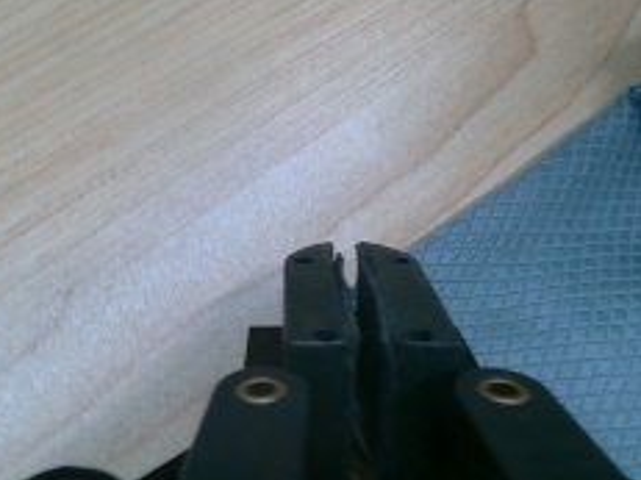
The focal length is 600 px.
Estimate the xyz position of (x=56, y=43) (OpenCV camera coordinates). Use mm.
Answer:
(-61, -45, 137)

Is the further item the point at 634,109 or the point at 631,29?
the point at 631,29

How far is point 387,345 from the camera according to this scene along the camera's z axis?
0.08 m

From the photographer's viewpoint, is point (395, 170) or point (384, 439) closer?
point (384, 439)

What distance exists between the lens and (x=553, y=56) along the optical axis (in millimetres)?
153

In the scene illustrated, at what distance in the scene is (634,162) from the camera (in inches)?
4.94

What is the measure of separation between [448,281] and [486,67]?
69 mm

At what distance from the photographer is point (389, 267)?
0.300 feet

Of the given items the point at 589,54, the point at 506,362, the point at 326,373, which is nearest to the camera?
the point at 326,373

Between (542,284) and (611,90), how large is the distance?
2.76 inches

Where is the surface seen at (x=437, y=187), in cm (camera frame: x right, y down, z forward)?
(2.5, -1.1, 13.2)

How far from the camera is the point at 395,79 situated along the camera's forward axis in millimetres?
144

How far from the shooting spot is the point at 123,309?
0.366 feet

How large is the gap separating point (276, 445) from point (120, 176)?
8.1 centimetres

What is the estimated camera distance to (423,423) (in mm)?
76

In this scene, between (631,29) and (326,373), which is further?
(631,29)

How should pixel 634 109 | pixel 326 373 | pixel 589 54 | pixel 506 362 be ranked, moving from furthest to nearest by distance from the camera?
pixel 589 54, pixel 634 109, pixel 506 362, pixel 326 373

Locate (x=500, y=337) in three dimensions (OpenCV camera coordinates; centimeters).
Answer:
(3.0, 1.6, 10.1)

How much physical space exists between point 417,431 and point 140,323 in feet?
0.19

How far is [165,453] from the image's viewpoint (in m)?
0.10

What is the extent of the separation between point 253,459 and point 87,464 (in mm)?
54

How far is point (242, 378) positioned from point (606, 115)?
0.10 meters

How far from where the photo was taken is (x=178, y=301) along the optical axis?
0.11m
